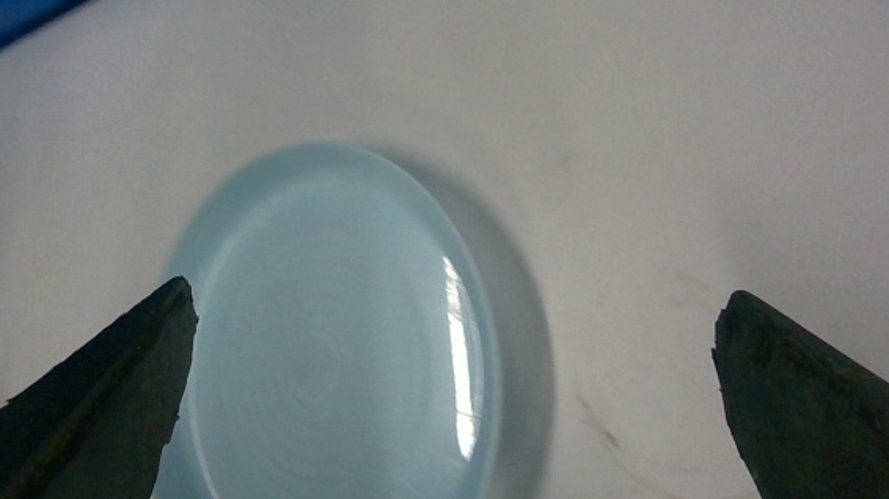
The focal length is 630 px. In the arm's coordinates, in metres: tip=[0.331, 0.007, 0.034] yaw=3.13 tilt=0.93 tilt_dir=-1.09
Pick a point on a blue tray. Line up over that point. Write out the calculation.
Blue tray: at (333, 358)
Spot straight below the gripper: (632, 316)
Gap right in the picture ≈ -0.118 m
Gap up in the picture ≈ -0.016 m
Picture right, in the arm's axes = (cos(yaw), sin(yaw)) = (cos(3.13), sin(3.13)) = (-1.000, 0.012)
Picture up, in the arm's axes = (-sin(yaw), cos(yaw)) = (-0.012, -1.000)
Move = gap right × picture right + gap up × picture up = -0.118 × (-1.000, 0.012) + (-0.016) × (-0.012, -1.000) = (0.118, 0.015) m
Goal = tip + move = (0.331, 0.007) + (0.118, 0.015) = (0.449, 0.022) m
Length of the move = √(0.118² + 0.015²) = 0.119 m
Lined up already (within 0.02 m)? 0.119 ≥ 0.02, so no
